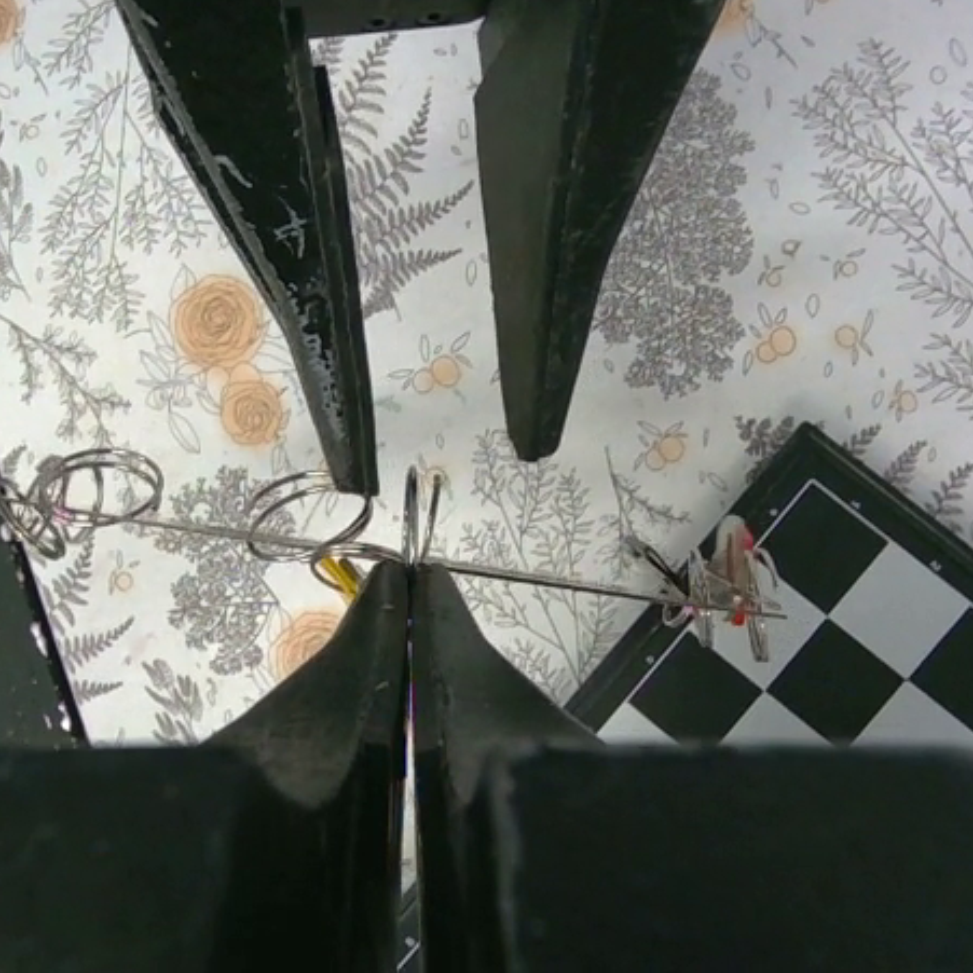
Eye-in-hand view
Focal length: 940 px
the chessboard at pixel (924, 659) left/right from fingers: 18 centimeters to the right
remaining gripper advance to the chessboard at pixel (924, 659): 8 centimeters
